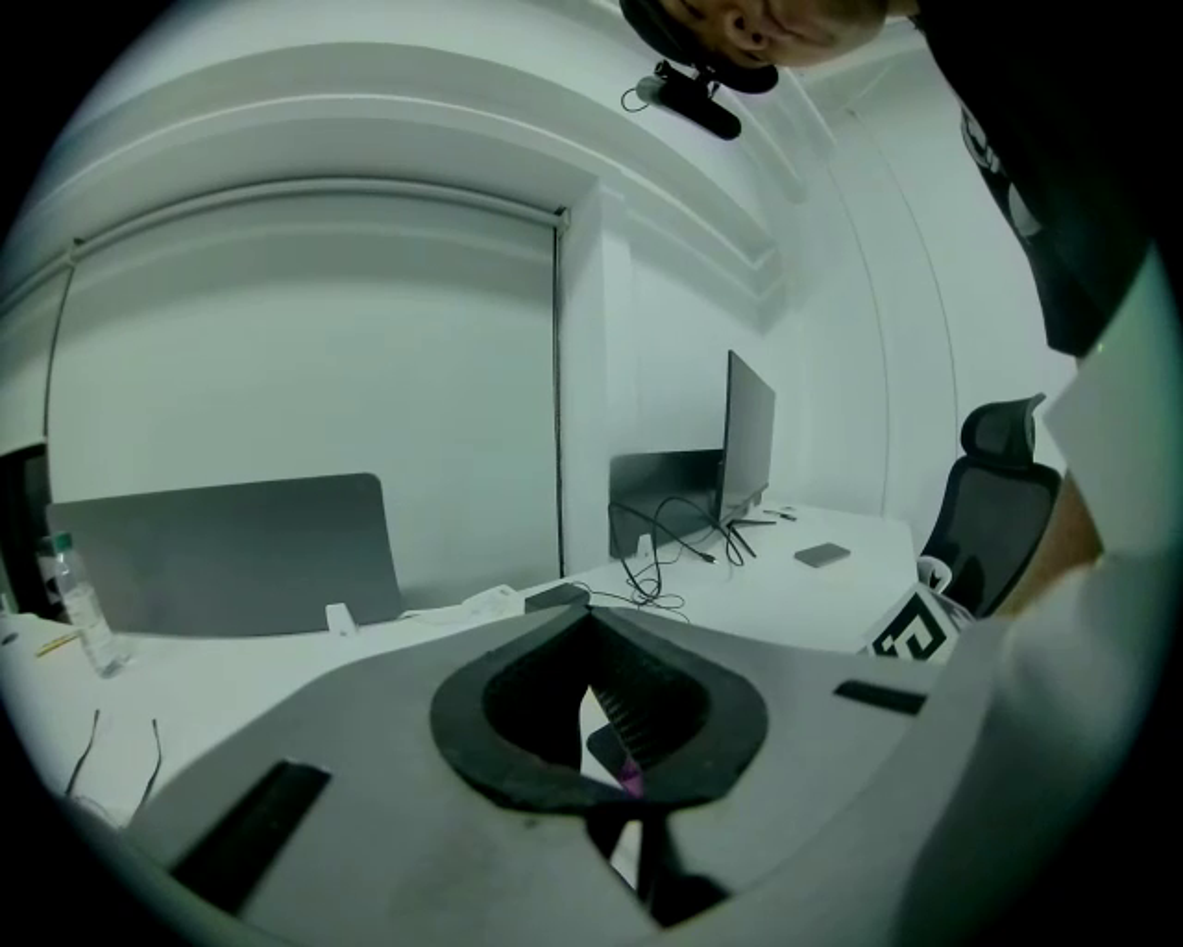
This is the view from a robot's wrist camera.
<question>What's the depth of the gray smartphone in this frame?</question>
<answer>approximately 22.7in</answer>
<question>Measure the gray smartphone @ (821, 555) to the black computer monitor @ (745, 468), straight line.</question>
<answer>approximately 12.1in</answer>
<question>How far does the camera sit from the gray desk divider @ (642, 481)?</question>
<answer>approximately 25.2in</answer>
